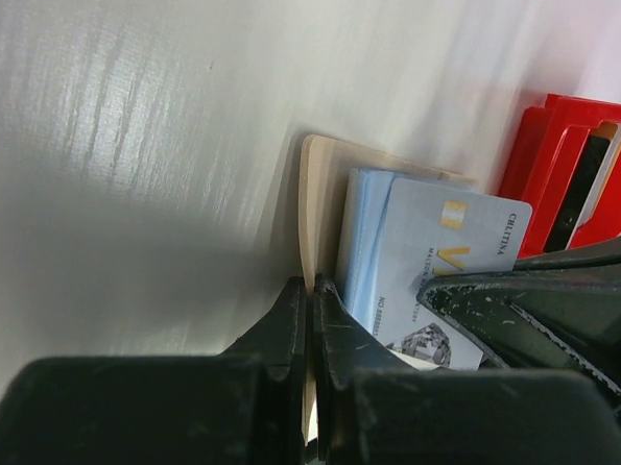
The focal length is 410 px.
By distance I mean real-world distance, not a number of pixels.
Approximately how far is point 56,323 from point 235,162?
5.8cm

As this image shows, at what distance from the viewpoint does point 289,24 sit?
0.109 metres

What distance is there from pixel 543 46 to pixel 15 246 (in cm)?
31.1

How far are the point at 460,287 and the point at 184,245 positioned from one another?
110 mm

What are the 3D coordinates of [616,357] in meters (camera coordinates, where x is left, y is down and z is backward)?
(-0.114, 0.046, -0.150)

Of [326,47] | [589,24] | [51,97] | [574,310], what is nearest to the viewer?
[51,97]

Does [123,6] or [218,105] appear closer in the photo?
[123,6]

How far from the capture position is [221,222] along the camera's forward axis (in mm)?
116

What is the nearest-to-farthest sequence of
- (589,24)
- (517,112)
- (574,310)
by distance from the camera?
(574,310), (517,112), (589,24)

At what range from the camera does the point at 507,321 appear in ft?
0.534

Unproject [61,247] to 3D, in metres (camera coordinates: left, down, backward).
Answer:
(0.053, 0.003, -0.085)

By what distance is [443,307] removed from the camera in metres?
0.168

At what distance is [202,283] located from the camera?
4.69 inches

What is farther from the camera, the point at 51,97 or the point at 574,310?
the point at 574,310

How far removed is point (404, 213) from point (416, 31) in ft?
0.227

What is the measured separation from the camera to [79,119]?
7.9 cm

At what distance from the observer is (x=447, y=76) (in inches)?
7.29

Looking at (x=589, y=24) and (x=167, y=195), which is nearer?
(x=167, y=195)

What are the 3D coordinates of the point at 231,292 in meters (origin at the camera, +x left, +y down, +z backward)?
(0.025, 0.019, -0.130)

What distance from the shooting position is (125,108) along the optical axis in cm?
8.5

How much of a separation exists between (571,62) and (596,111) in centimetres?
11.2

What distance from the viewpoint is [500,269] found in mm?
164

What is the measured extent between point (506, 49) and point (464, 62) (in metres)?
0.052
